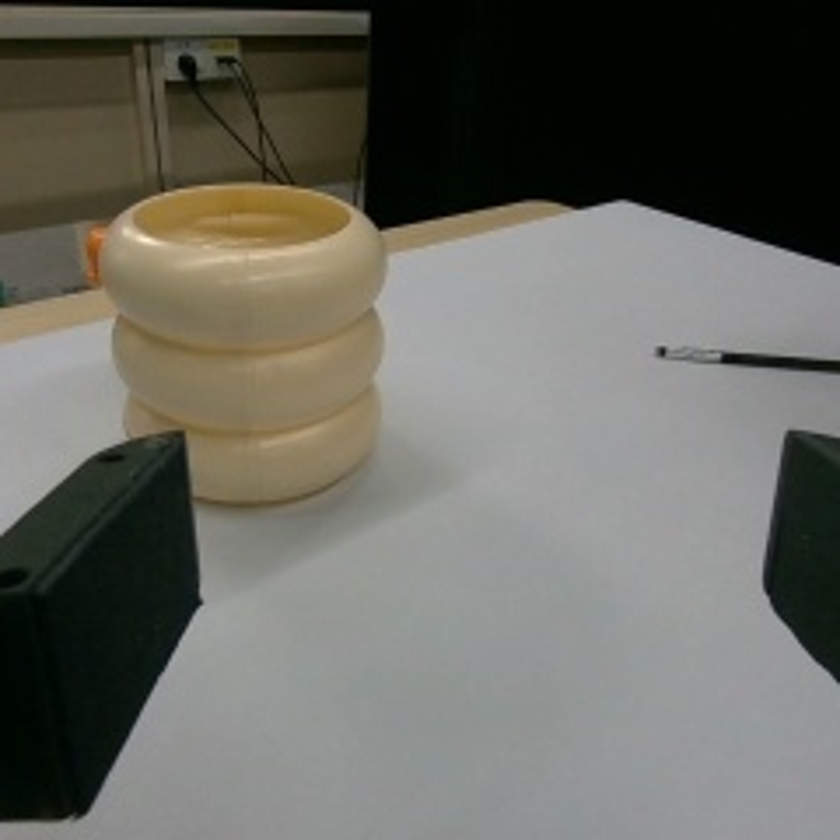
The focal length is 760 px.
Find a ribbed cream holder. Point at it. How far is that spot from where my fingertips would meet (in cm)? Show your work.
Where the fingertips would meet: at (487, 471), depth ≈ 11.4 cm
Ribbed cream holder: at (239, 264), depth ≈ 24.1 cm
Forward = object depth - fingertip depth = 24.1 - 11.4 = 12.7 cm
Right of the fingertips ≈ -6.8 cm
Down from the fingertips ≈ -5.7 cm
Distance = sqrt(forward^2 + right^2 + down^2) = sqrt(12.7^2 + (-6.8)^2 + (-5.7)^2) = 15.5 cm
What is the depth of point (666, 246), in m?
0.592
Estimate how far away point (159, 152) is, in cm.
166.8
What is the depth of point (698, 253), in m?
0.579
